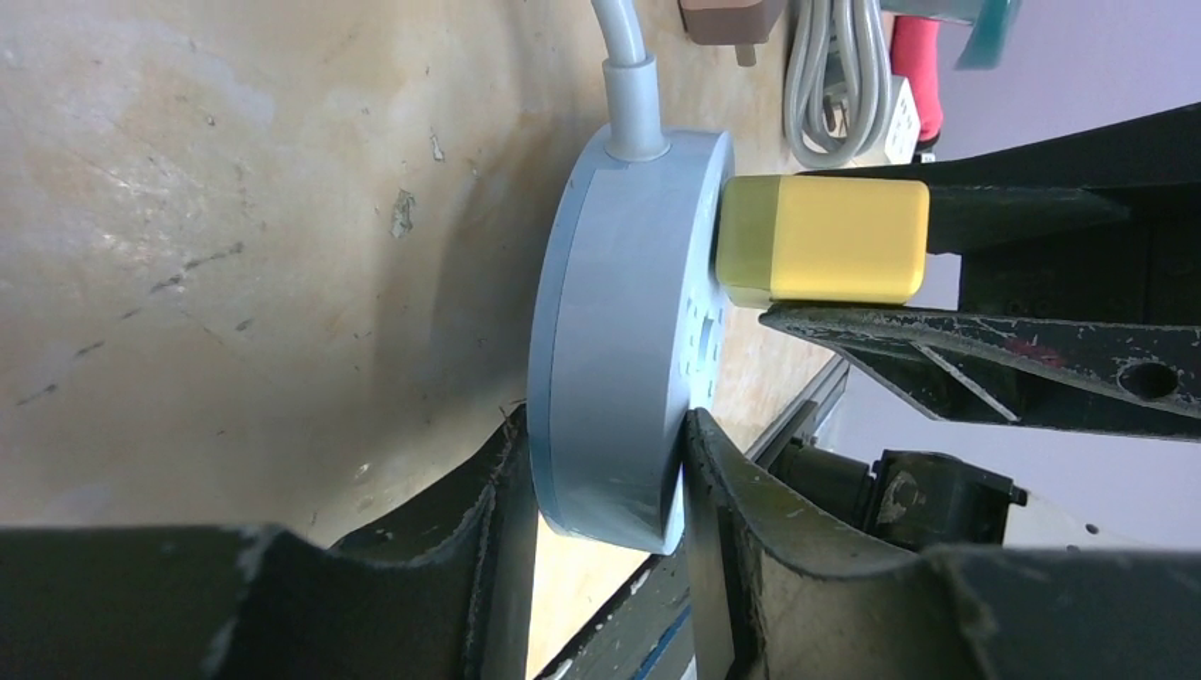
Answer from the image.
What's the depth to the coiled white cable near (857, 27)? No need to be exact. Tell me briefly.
Around 25 centimetres.
